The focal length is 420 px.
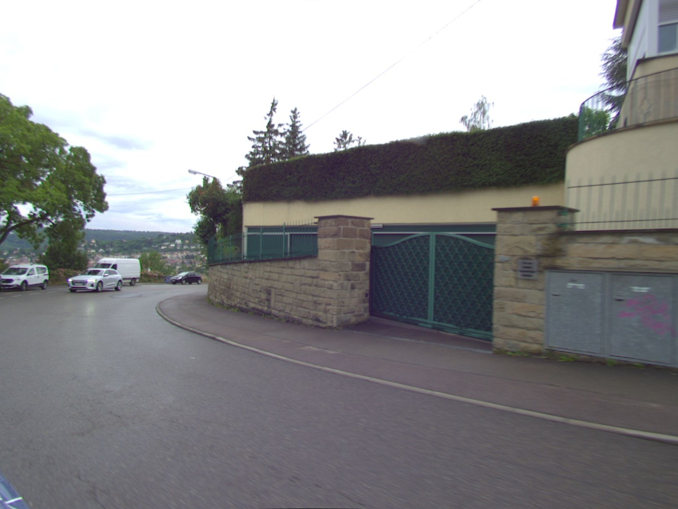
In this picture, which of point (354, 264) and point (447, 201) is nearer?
point (354, 264)

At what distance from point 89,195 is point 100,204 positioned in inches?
176

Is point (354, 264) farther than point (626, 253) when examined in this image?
Yes

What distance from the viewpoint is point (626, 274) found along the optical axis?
626 cm

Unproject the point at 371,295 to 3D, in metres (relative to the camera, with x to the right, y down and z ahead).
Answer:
(0.81, 1.01, 10.74)

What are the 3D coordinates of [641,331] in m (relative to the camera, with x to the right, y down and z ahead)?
(4.22, 1.05, 6.17)

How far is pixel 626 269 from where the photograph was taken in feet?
20.5

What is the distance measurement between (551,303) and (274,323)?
7.82m

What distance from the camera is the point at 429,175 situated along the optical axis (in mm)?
13437

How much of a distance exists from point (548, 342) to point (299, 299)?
20.9ft

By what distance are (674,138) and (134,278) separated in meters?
42.6

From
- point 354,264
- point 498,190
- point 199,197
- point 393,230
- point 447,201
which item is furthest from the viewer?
point 199,197

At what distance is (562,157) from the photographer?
11.5 m

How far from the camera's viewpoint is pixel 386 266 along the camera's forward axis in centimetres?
1064

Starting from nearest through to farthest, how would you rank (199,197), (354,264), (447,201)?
(354,264) → (447,201) → (199,197)

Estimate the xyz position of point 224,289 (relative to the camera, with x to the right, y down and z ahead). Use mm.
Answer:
(-4611, 1361, 16778)

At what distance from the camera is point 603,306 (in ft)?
21.0

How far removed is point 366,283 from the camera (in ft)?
35.2

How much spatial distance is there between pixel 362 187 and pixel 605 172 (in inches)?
293

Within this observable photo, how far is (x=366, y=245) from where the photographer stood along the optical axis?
10.8 meters

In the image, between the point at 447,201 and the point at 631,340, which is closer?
the point at 631,340

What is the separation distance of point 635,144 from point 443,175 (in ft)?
17.1

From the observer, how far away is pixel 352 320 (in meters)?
10.5
